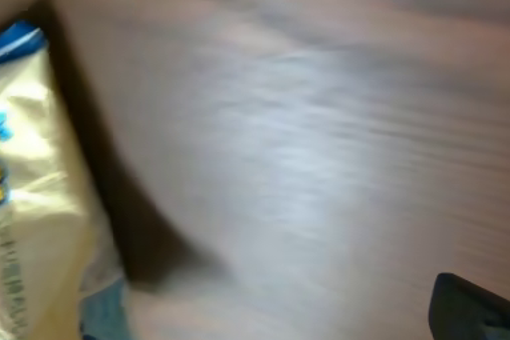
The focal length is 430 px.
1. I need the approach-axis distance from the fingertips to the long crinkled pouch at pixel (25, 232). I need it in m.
0.09 m
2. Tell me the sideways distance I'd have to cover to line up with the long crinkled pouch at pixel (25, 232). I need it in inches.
3 in to the left
